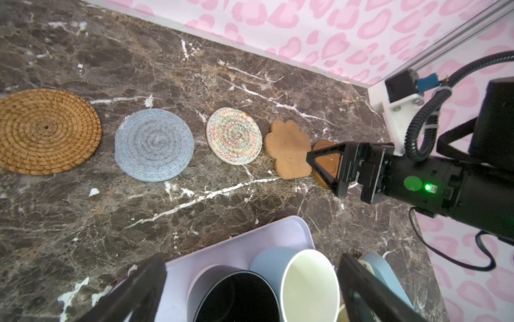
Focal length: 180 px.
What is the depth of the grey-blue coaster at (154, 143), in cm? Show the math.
True span ≈ 10.7 cm
Edges: (154, 108), (154, 181)
Span in pixels = 181 - 108 = 73 px
Depth = focal length × true span / span in pixels = 180 × 10.7 / 73 = 26.4 cm
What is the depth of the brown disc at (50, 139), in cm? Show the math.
True span ≈ 10.5 cm
Edges: (50, 89), (50, 174)
Span in pixels = 174 - 89 = 85 px
Depth = focal length × true span / span in pixels = 180 × 10.5 / 85 = 22.2 cm
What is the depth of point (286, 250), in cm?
22.9
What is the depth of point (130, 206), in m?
0.238
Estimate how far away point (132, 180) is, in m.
0.247
